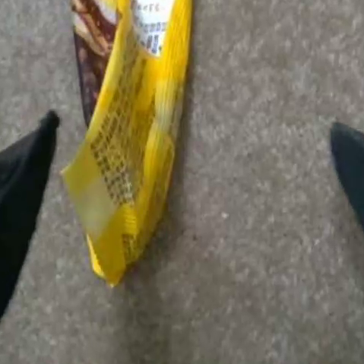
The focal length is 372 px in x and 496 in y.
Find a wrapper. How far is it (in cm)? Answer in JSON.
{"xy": [129, 79], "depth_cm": 14.2}
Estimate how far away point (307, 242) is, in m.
0.148
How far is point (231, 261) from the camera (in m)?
0.149
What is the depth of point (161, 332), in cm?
14.5
